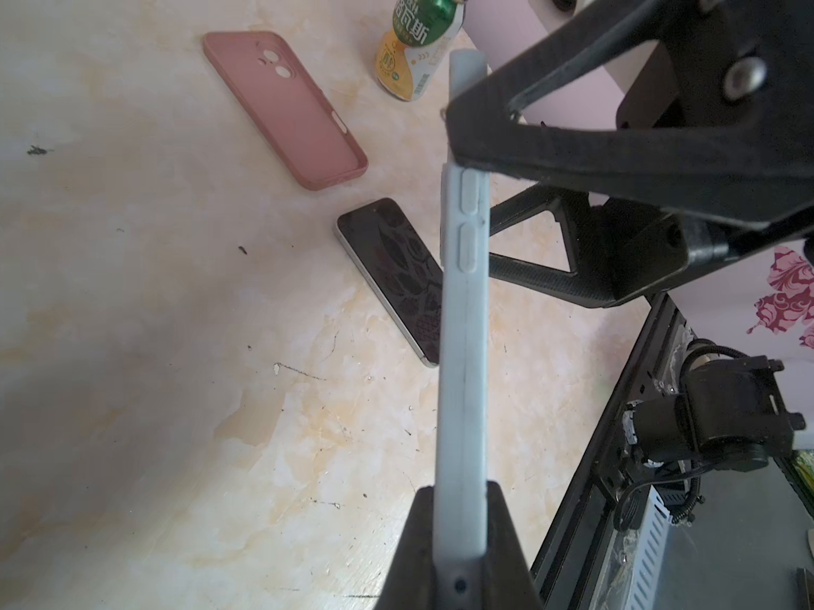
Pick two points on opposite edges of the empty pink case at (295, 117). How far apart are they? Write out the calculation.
Actual span ≈ 16.0 cm
Edges: (233, 32), (342, 182)
Span in pixels = √((342 - 233)² + (182 - 32)²) = 185 px
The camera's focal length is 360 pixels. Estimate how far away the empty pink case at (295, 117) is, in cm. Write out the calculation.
Distance = focal length · actual span / span in pixels = 360 · 16.0 / 185 = 31.1 cm
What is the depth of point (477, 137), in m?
0.086
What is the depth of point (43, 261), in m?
0.192
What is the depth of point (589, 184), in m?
0.084
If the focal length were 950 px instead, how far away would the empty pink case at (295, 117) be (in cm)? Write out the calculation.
Distance = focal length · actual span / span in pixels = 950 · 16.0 / 185 = 82.2 cm
